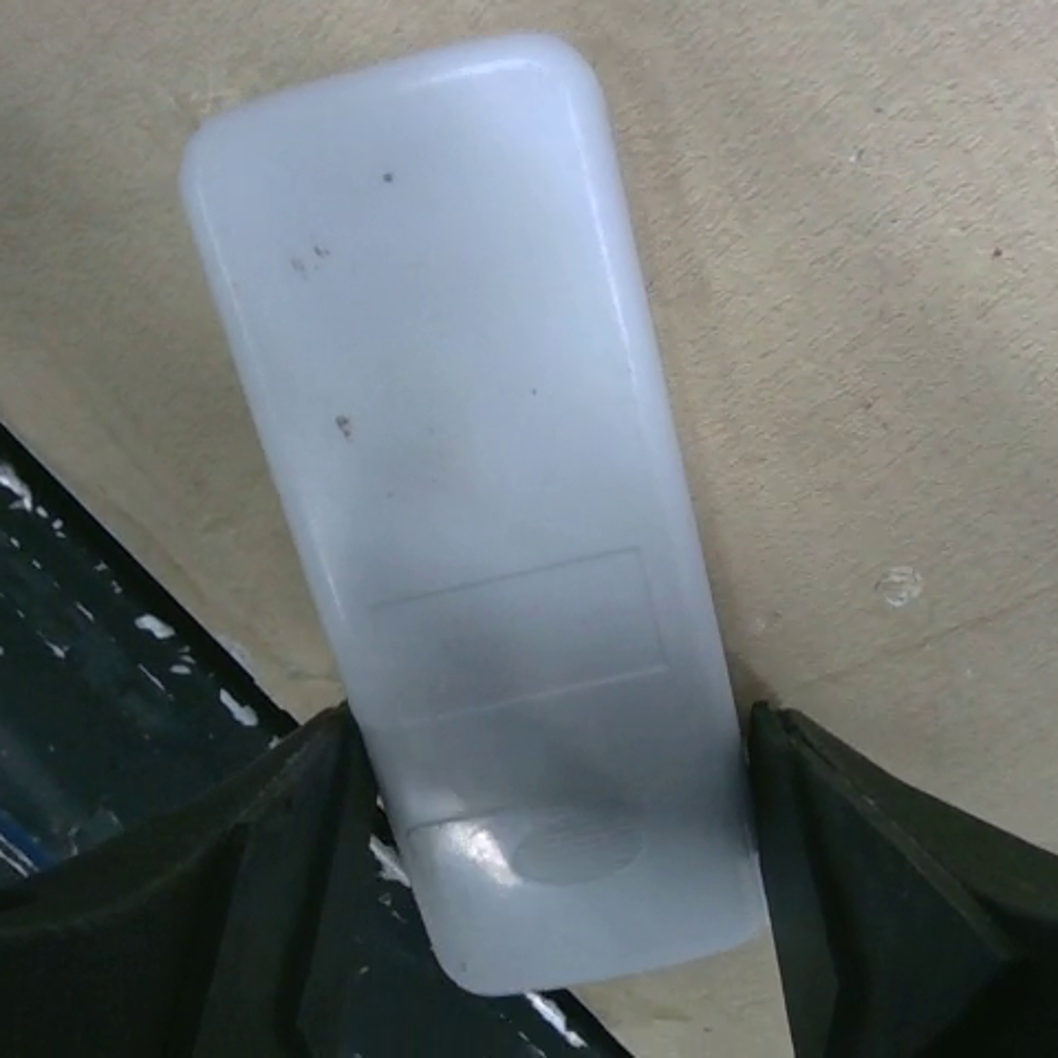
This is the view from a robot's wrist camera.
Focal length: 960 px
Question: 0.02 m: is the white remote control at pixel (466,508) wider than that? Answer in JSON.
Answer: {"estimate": true}

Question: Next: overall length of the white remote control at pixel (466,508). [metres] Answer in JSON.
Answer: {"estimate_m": 0.130}

